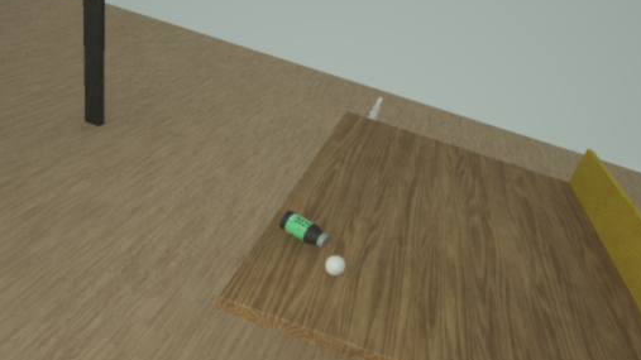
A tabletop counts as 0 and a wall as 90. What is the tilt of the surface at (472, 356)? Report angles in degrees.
0
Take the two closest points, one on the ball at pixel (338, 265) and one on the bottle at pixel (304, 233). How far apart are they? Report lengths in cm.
4.6
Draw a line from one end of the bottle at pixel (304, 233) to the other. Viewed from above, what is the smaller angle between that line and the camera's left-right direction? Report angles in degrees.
33
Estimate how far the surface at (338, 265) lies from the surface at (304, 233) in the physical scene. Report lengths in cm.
11.8
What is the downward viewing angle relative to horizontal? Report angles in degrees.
26
